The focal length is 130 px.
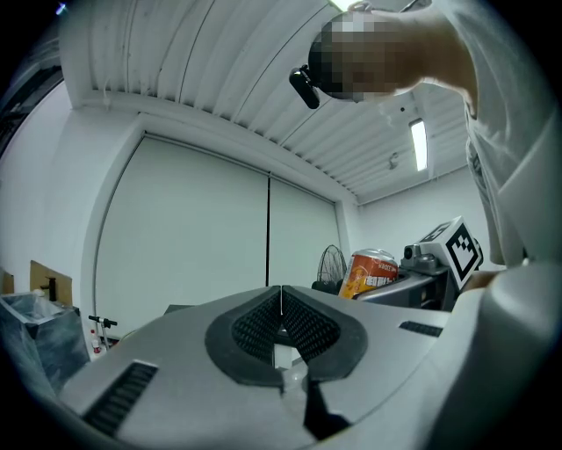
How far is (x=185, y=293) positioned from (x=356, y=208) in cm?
351.0

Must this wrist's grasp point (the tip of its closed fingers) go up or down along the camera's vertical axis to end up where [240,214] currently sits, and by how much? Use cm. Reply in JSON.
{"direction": "up", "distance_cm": 16.9}

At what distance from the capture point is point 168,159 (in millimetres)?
1012

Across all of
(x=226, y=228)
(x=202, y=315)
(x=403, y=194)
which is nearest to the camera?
(x=202, y=315)

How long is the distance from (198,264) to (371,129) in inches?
98.69

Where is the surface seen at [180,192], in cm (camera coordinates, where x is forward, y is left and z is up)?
(106.2, 96.3, 30.9)

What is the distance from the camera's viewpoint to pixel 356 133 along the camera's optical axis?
1406 millimetres

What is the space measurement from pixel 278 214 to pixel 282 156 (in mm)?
781

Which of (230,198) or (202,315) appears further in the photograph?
(230,198)

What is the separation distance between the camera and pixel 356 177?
7.609 feet

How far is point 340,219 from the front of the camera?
8.385ft

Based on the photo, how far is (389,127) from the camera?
1.23 m

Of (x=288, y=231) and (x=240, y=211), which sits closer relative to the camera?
(x=240, y=211)

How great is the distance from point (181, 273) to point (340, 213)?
2.70 m

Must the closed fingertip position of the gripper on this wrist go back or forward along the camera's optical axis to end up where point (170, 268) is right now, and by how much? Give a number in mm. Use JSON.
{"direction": "forward", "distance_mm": 786}

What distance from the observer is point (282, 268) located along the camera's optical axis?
1.58m

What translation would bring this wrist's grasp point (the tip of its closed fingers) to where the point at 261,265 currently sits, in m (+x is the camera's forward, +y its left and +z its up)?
(1.318, 0.239, -0.396)

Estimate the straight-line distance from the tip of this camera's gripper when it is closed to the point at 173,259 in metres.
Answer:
1.26

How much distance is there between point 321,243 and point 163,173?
7.481 feet

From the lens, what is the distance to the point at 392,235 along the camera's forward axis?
240.4 cm

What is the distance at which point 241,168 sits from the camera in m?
1.54

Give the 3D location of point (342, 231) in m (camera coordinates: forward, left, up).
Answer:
(2.487, -1.203, -0.121)

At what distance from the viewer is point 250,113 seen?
3.943 feet

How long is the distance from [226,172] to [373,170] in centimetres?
248.3

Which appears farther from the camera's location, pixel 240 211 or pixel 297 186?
pixel 297 186

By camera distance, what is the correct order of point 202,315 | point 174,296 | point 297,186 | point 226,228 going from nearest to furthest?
point 202,315
point 174,296
point 226,228
point 297,186

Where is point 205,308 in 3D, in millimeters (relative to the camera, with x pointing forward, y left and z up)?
(67, 47, -52)
